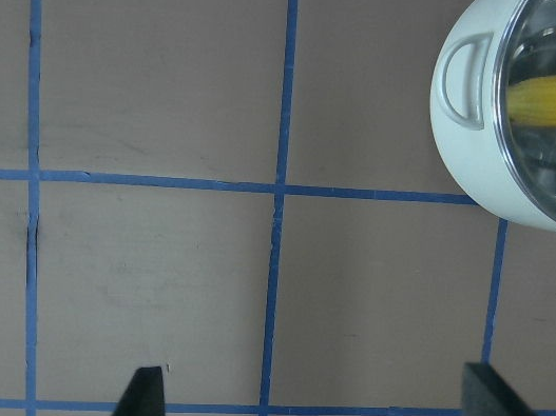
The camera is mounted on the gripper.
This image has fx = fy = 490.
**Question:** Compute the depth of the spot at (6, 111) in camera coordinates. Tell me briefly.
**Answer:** From the viewpoint of this photo, the spot at (6, 111) is 45.9 centimeters away.

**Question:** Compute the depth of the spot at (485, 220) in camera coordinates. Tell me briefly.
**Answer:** From the viewpoint of this photo, the spot at (485, 220) is 51.7 centimeters away.

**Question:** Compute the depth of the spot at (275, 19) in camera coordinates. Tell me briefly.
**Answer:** From the viewpoint of this photo, the spot at (275, 19) is 46.9 centimeters away.

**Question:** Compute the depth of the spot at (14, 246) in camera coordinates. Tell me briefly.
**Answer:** From the viewpoint of this photo, the spot at (14, 246) is 47.8 centimeters away.

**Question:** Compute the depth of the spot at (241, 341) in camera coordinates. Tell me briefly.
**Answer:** From the viewpoint of this photo, the spot at (241, 341) is 51.3 centimeters away.

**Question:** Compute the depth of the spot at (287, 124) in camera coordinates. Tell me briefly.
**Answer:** From the viewpoint of this photo, the spot at (287, 124) is 48.4 centimeters away.

